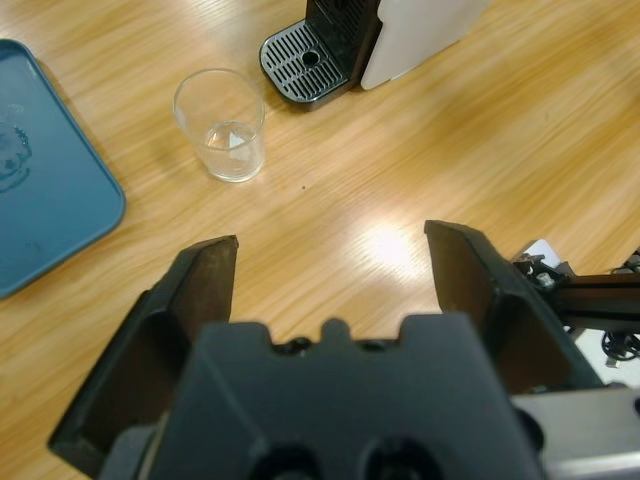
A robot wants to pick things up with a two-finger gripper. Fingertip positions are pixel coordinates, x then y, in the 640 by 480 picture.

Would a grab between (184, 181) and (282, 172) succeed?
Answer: No

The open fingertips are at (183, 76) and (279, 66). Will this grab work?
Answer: No

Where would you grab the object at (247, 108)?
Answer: [[172, 129], [271, 109]]

